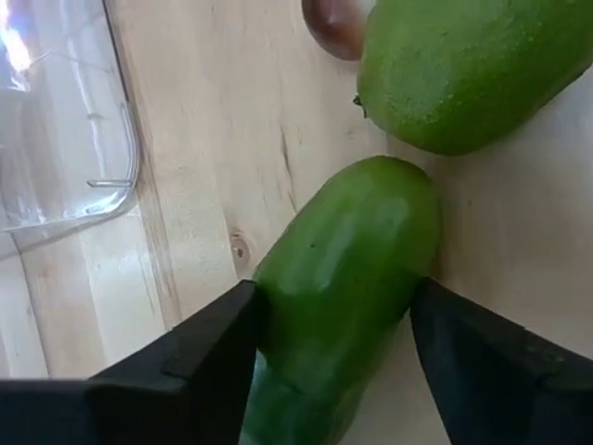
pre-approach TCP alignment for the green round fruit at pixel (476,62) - 1 inch to the right, 2 inches up
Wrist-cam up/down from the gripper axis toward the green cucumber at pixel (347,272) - up
